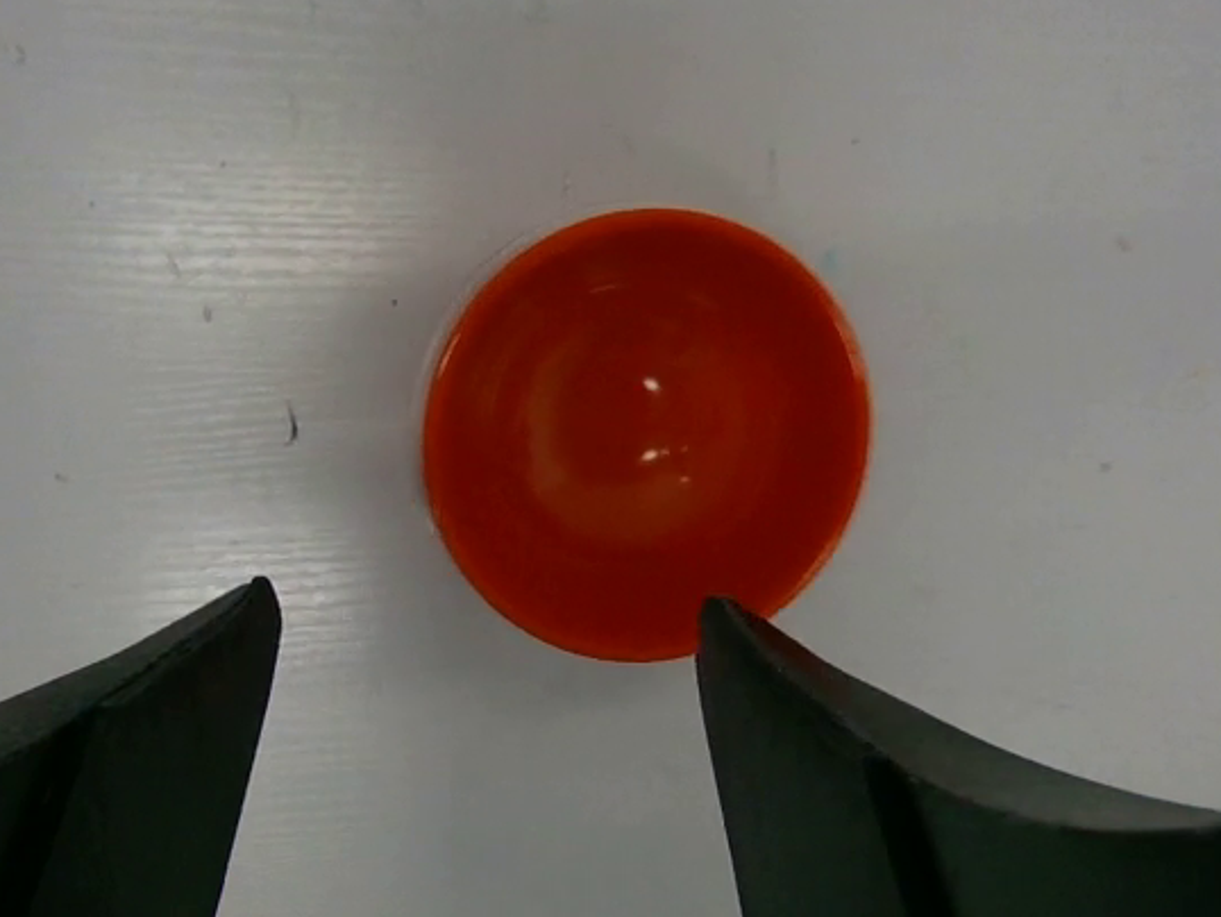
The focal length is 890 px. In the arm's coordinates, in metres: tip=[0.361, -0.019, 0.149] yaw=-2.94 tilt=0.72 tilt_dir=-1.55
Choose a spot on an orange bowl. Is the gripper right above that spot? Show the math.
Orange bowl: at (647, 414)
Where the gripper would land: (454, 532)
Gap right in the image: about 0.056 m
Gap up in the image: about 0.026 m
Image right, in the arm's axes = (cos(yaw), sin(yaw)) = (cos(-2.94), sin(-2.94)) = (-0.980, -0.200)
Image up, in the arm's axes = (-sin(yaw), cos(yaw)) = (0.200, -0.980)
Move = gap right * image right + gap up * image up = 0.056 * (-0.980, -0.200) + 0.026 * (0.200, -0.980) = (-0.050, -0.037) m
New position = tip + move = (0.361, -0.019) + (-0.050, -0.037) = (0.311, -0.056) m
Distance to move = sqrt((-0.050)^2 + (-0.037)^2) = 0.062 m
Lined up (within 0.02 m)? 0.062 >= 0.02, so no
